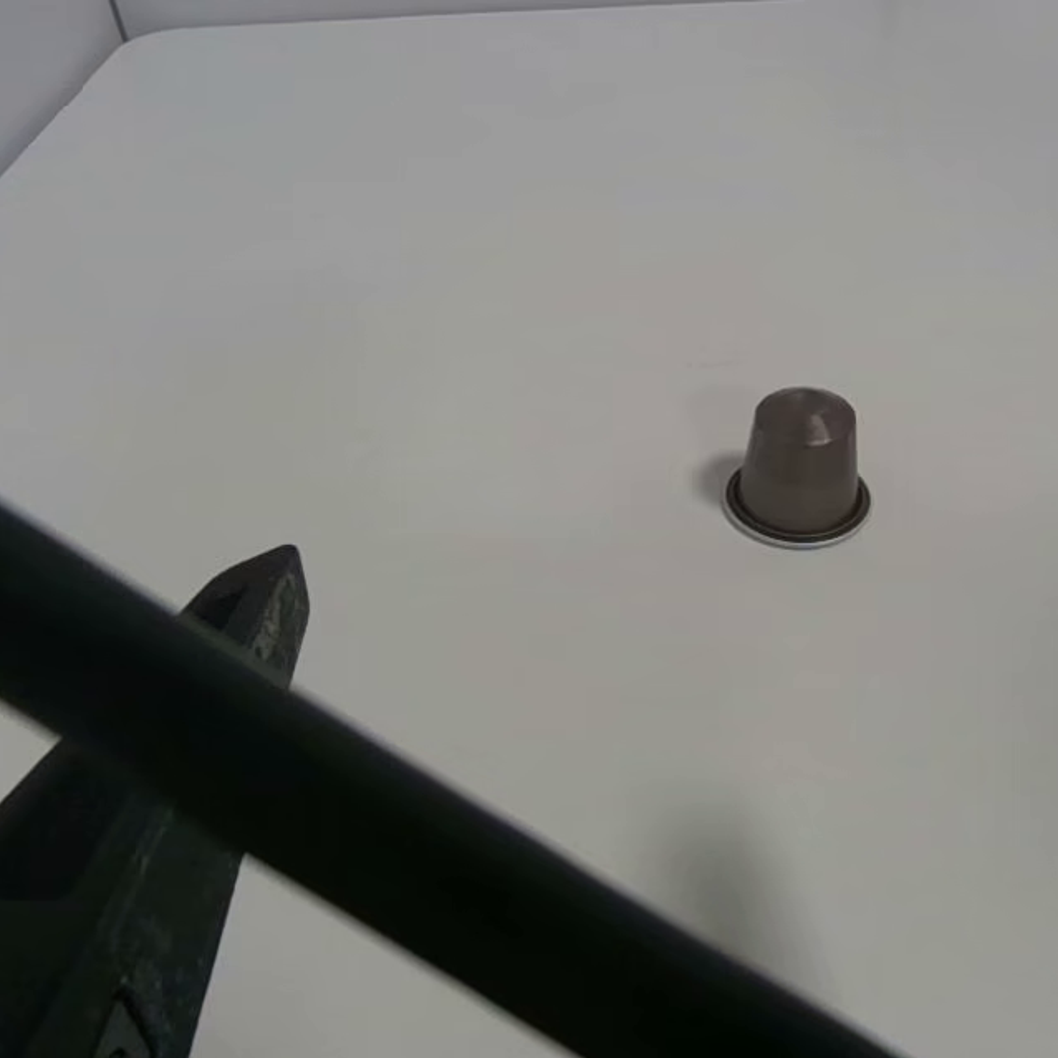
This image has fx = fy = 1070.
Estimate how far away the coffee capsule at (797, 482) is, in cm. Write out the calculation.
Actual span ~ 4.4 cm
Edge pixels: (797, 388), (797, 547)
Span in the image = 547 - 388 = 159 px
Depth = focal length * actual span / span in the image = 1070 * 4.4 / 159 = 29.6 cm
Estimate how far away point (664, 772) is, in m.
0.253
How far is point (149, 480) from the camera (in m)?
0.336
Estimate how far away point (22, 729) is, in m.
0.279
